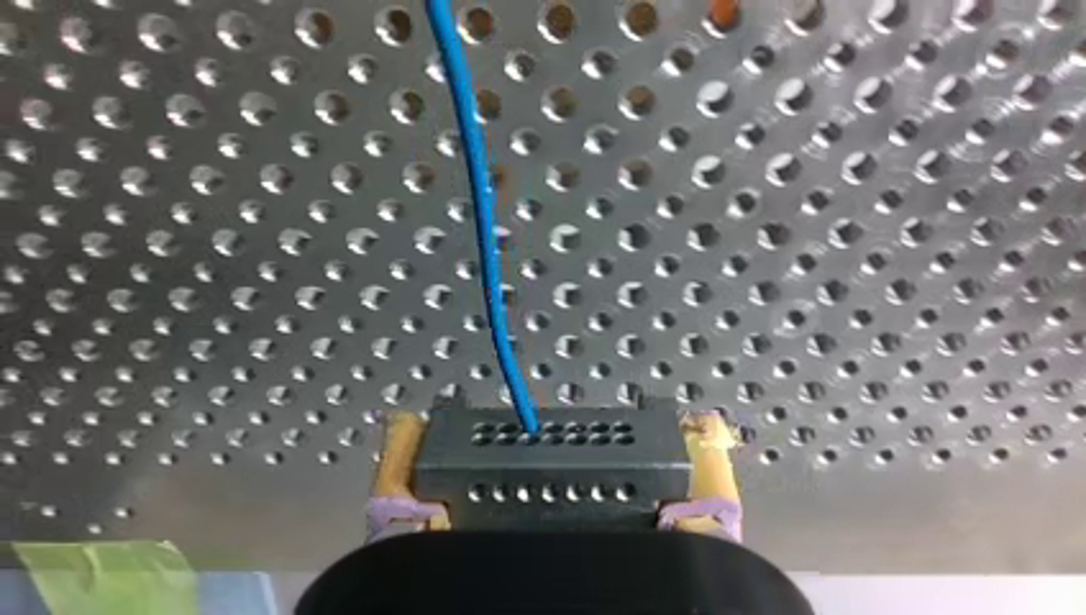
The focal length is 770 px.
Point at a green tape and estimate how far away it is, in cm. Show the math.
Pixel: (96, 577)
Edge pixels: (34, 577), (195, 577)
Apparent size = 195 - 34 = 161 px
Physical size ≈ 6.9 cm
Depth = focal length · physical size / apparent size = 770 · 6.9 / 161 = 33.0 cm
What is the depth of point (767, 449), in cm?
27.4
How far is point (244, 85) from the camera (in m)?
0.202
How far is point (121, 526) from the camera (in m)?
0.311
